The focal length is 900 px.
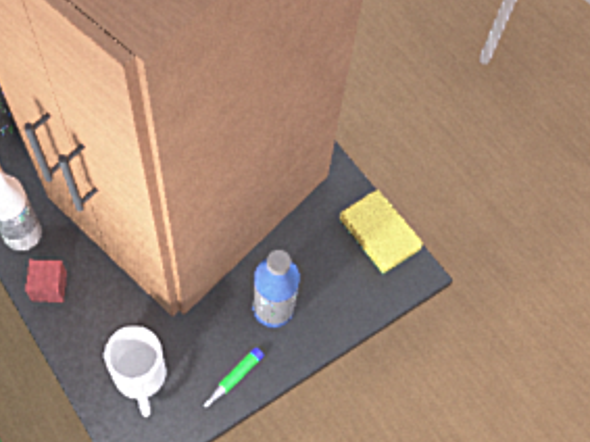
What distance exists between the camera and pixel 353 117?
2.480 m

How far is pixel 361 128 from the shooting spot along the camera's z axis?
2.467m

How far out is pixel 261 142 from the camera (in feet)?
3.577

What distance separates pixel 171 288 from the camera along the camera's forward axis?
4.033 ft

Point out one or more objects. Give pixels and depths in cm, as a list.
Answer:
- mug (136, 361): 128.9 cm
- cube (46, 282): 128.3 cm
- bottle (7, 205): 122.0 cm

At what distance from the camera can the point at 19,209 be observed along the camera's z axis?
4.088 feet

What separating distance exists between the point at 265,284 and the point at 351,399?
3.387ft

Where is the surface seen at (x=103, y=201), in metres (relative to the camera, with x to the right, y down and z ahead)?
(-0.242, -0.024, 1.125)

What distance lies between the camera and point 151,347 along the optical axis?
1.277 meters

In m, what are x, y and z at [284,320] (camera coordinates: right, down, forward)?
(-0.016, 0.142, 1.310)

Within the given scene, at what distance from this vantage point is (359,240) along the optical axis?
1.377 m

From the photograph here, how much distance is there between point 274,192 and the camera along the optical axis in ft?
4.167
